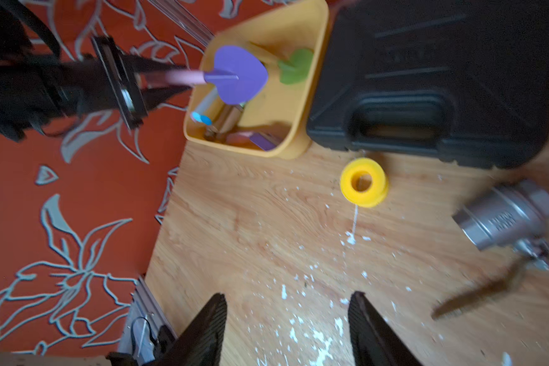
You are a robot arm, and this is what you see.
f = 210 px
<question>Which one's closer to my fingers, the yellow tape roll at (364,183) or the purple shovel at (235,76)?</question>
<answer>That's the yellow tape roll.</answer>
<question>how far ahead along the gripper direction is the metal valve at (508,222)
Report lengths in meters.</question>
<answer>Estimated 0.084 m.</answer>
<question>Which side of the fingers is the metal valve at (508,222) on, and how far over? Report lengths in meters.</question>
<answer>It's 0.185 m right.</answer>
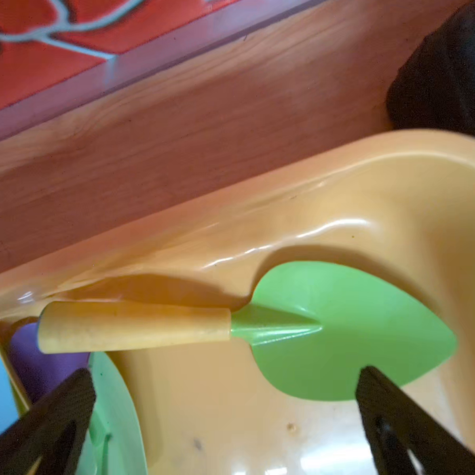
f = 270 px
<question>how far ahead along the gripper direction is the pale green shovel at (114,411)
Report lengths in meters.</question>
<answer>Estimated 0.031 m.</answer>
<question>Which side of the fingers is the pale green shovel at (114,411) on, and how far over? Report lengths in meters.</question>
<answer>It's 0.063 m left.</answer>
